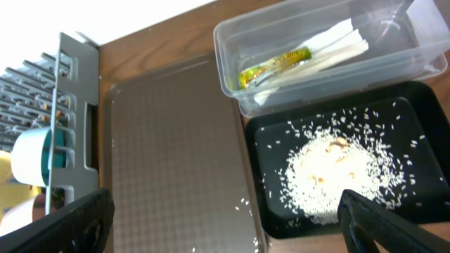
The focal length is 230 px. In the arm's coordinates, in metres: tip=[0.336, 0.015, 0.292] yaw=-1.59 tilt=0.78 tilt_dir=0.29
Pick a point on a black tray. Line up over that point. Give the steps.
Black tray: pixel (418, 106)
Where the gripper would land: (277, 200)
Gap right in the image ≈ 0.215 m
Gap up in the image ≈ 0.135 m
Image right, in the arm's axes = (cos(yaw), sin(yaw)) = (cos(-1.59), sin(-1.59)) = (-0.019, -1.000)
Image up, in the arm's axes = (-sin(yaw), cos(yaw)) = (1.000, -0.019)
Move = gap right × image right + gap up × image up = 0.215 × (-0.019, -1.000) + 0.135 × (1.000, -0.019) = (0.131, -0.218) m
Goal = tip + move = (0.336, 0.015) + (0.131, -0.218) = (0.467, -0.203) m
Length of the move = √(0.131² + (-0.218)²) = 0.254 m
Lined up before moving (within 0.02 m)? 0.254 ≥ 0.02, so no
